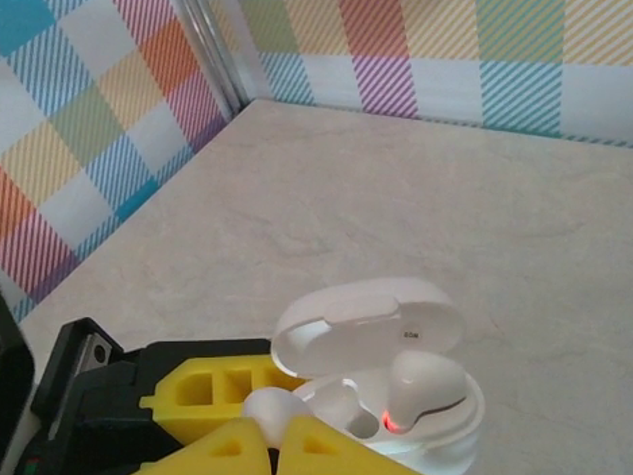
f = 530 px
Estimate how far from the lens the spot at (89, 159) is.
In camera coordinates, the spot at (89, 159) has a depth of 73.6 centimetres.
Figure out whether the spot at (521, 437) or the spot at (351, 355) is nearer the camera.
In the depth comparison of the spot at (351, 355) and the spot at (521, 437), the closer one is the spot at (351, 355).
Compare the depth of the spot at (459, 447) and the spot at (460, 114). Which is farther?
Measured from the camera, the farther of the spot at (459, 447) and the spot at (460, 114) is the spot at (460, 114).
Looking at this photo, is the spot at (301, 342) farther from the camera than the spot at (143, 369)? Reply YES or NO.
NO.
Give me the direct distance from the spot at (459, 447) to the spot at (460, 114).
The estimated distance from the spot at (460, 114) to the spot at (459, 447) is 62.1 centimetres.
Next, the distance between the spot at (89, 159) and the spot at (351, 355).
The actual distance between the spot at (89, 159) and the spot at (351, 355) is close to 70.8 centimetres.
